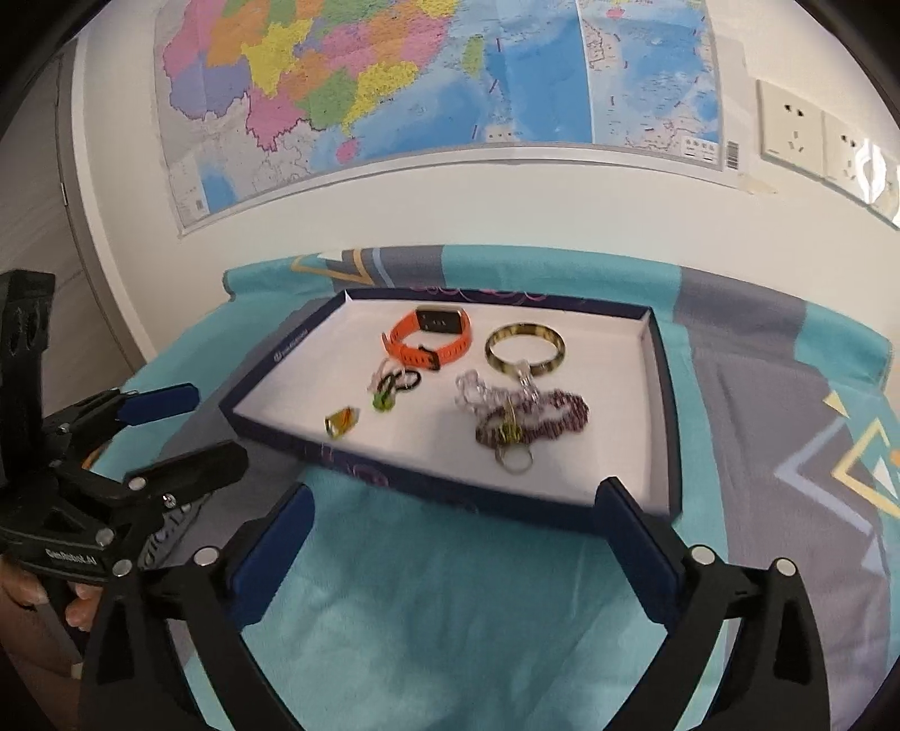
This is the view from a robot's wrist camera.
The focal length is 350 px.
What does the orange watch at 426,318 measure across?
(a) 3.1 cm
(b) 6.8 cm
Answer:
(b) 6.8 cm
